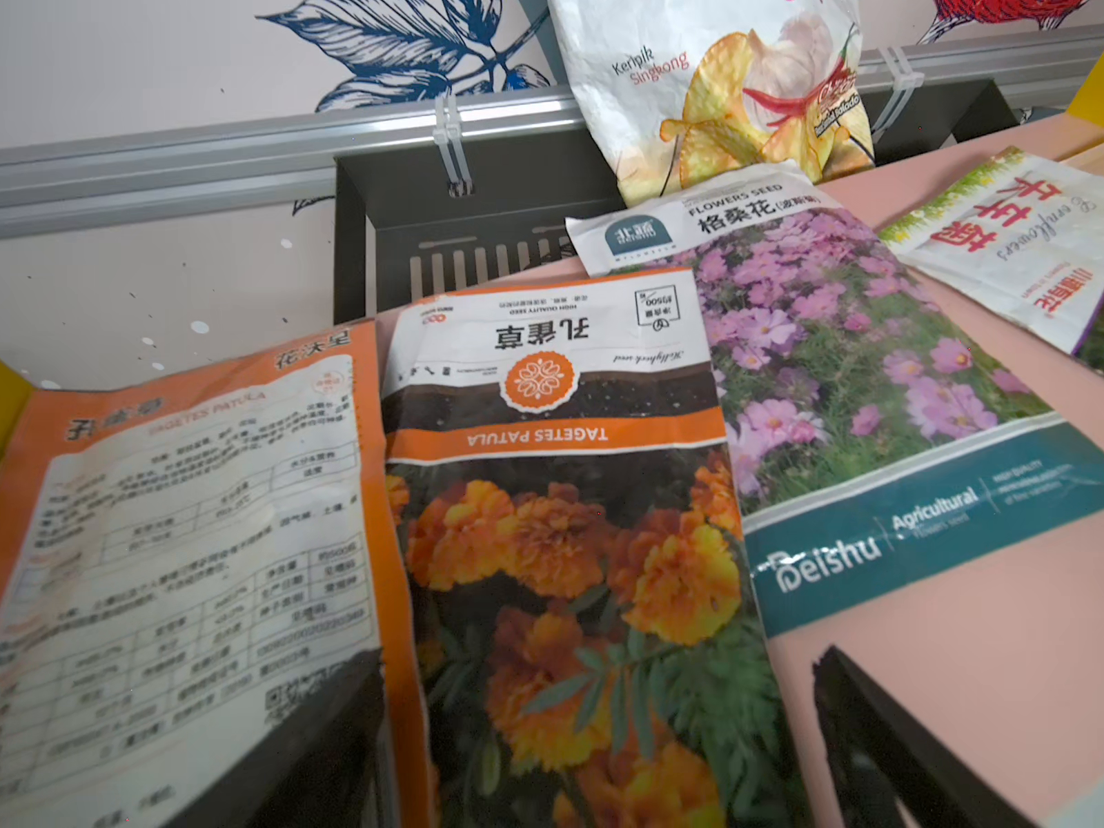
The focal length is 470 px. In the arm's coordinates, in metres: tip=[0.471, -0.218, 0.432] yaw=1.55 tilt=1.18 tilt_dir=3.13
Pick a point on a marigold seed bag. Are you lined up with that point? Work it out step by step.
Marigold seed bag: at (567, 537)
Going straight down, the gripper lands at: (599, 674)
Gap right in the image: about -0.008 m
Gap up in the image: about 0.029 m
Image right, in the arm's axes = (cos(yaw), sin(yaw)) = (cos(1.55), sin(1.55)) = (0.021, 1.000)
Image up, in the arm's axes = (-sin(yaw), cos(yaw)) = (-1.000, 0.021)
Move = gap right * image right + gap up * image up = -0.008 * (0.021, 1.000) + 0.029 * (-1.000, 0.021) = (-0.029, -0.007) m
Goal = tip + move = (0.471, -0.218) + (-0.029, -0.007) = (0.442, -0.225) m
Length of the move = sqrt((-0.029)^2 + (-0.007)^2) = 0.030 m
Lined up (within 0.02 m)? 0.030 >= 0.02, so no
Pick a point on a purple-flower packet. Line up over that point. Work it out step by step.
Purple-flower packet: at (840, 373)
Going straight down, the gripper lands at: (599, 674)
Gap right in the image: about 0.074 m
Gap up in the image: about 0.076 m
Image right, in the arm's axes = (cos(yaw), sin(yaw)) = (cos(1.55), sin(1.55)) = (0.021, 1.000)
Image up, in the arm's axes = (-sin(yaw), cos(yaw)) = (-1.000, 0.021)
Move = gap right * image right + gap up * image up = 0.074 * (0.021, 1.000) + 0.076 * (-1.000, 0.021) = (-0.074, 0.076) m
Goal = tip + move = (0.471, -0.218) + (-0.074, 0.076) = (0.397, -0.142) m
Length of the move = sqrt((-0.074)^2 + 0.076^2) = 0.106 m
Lined up before moving (within 0.02 m)? 0.106 >= 0.02, so no
